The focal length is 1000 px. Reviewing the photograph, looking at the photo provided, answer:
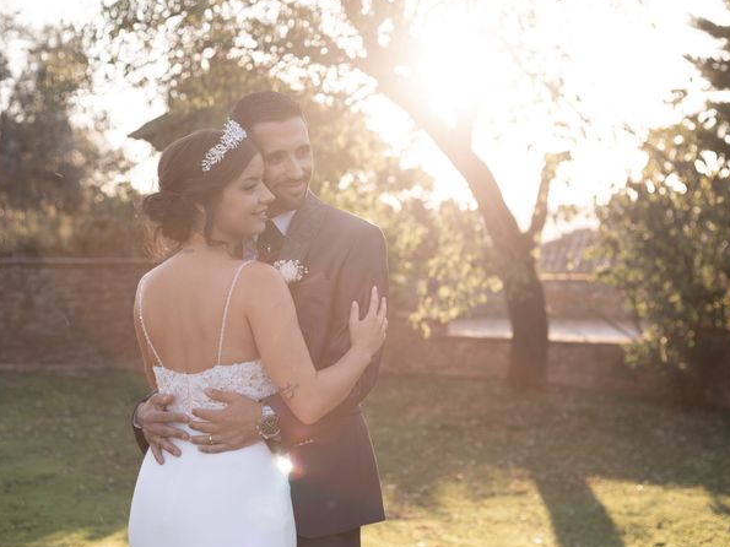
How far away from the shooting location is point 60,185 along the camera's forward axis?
36939mm

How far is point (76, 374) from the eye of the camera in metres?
18.3

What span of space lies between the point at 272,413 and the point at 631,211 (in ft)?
41.5

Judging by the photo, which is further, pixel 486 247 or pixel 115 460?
pixel 486 247

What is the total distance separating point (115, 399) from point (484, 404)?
5880mm

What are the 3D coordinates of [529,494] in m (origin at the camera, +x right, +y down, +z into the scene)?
(1.80, 2.42, 10.99)

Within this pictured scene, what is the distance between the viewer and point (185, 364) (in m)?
3.30

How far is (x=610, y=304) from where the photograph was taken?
97.7 feet

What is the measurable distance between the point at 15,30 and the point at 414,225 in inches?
933

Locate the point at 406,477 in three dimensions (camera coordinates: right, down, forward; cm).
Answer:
(48, 236, 1163)

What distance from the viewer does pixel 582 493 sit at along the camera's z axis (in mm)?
11010

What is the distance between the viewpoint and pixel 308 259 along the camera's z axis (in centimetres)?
346

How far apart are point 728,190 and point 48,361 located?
507 inches

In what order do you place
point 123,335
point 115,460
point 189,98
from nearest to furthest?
point 115,460 → point 189,98 → point 123,335

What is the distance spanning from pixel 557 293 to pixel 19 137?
1999 centimetres

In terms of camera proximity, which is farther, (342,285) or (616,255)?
(616,255)

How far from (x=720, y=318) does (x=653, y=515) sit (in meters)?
7.02

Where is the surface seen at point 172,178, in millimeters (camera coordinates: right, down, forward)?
(-624, -308, 3259)

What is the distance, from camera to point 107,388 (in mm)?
17013

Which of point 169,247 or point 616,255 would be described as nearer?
point 169,247

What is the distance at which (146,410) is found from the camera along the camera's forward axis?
3.46m

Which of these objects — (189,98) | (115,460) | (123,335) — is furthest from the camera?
(123,335)

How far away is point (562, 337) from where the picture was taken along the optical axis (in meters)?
18.1
